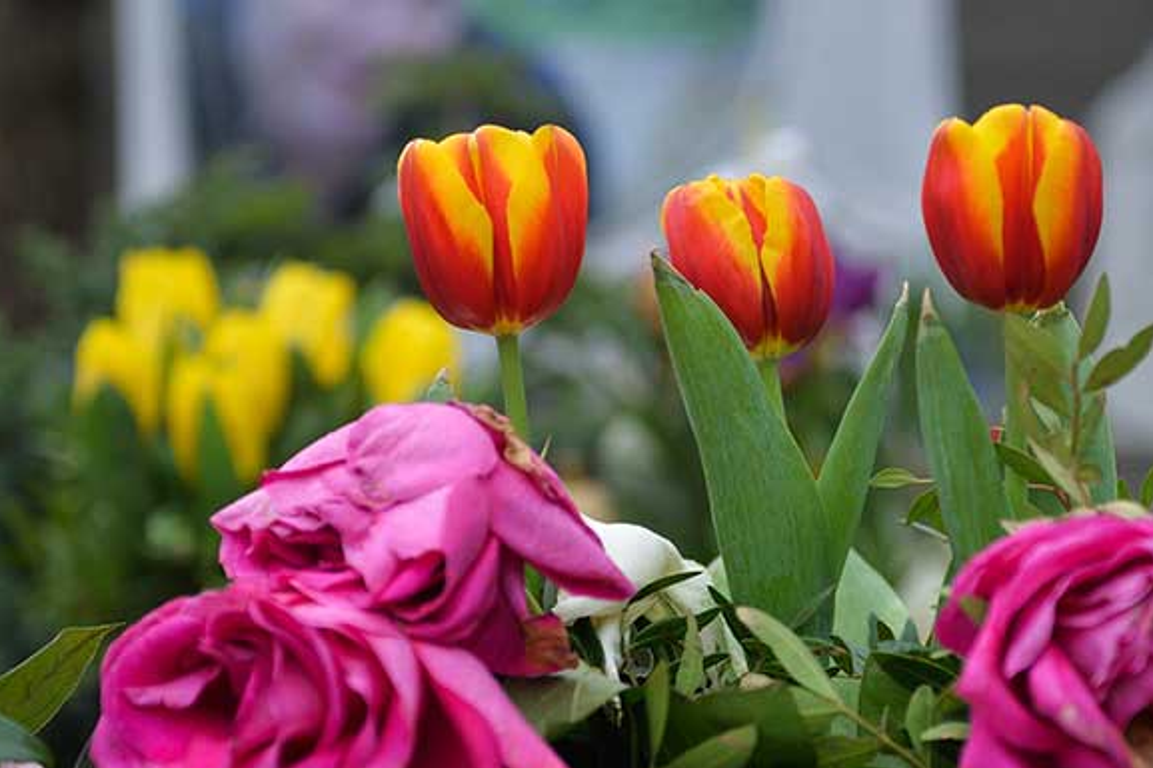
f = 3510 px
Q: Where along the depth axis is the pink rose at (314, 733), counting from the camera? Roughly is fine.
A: ~891 mm
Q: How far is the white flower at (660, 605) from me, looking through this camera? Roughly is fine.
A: ~1014 mm
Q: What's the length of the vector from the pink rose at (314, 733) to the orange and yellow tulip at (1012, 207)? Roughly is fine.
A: ~243 mm
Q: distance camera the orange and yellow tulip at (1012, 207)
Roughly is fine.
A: ~967 mm
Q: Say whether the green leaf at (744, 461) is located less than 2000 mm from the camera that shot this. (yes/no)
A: Yes
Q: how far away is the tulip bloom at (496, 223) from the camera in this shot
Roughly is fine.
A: ~980 mm
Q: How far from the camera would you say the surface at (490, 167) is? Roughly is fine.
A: ~976 mm
